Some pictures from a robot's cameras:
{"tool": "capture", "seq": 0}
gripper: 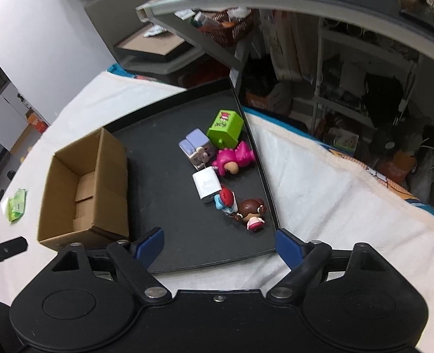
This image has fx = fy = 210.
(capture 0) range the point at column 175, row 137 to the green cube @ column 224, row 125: 0.123m
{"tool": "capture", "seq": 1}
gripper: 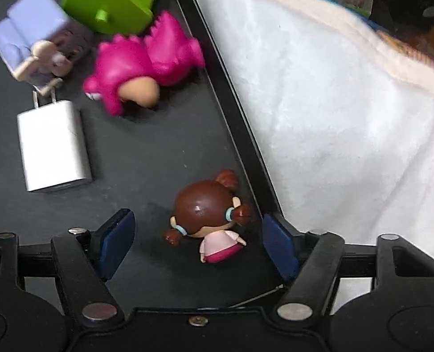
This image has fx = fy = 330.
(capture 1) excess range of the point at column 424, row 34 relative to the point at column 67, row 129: 0.331m
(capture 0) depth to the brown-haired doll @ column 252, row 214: 0.278m
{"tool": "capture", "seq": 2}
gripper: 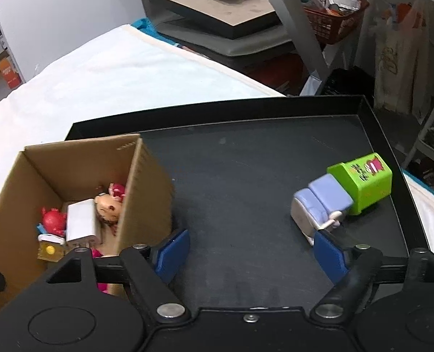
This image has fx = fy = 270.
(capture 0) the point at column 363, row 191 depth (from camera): 0.259m
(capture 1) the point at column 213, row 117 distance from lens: 0.186m
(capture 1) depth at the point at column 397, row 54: 0.186m
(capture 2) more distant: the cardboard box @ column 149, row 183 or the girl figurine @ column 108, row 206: The girl figurine
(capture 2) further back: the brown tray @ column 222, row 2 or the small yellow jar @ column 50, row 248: The brown tray
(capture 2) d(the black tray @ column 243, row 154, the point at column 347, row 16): 0.401m
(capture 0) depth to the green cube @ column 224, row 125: 0.328m
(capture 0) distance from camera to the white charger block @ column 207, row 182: 0.323m
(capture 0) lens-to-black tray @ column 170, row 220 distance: 0.328m
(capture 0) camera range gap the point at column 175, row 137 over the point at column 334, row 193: 0.137m
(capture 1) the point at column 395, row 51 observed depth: 0.186m
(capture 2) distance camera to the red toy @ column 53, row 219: 0.246m
